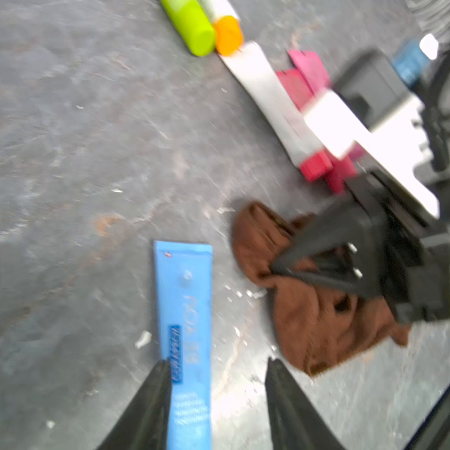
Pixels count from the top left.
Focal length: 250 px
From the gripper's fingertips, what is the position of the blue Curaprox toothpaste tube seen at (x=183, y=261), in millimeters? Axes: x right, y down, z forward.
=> (-26, -26, 95)
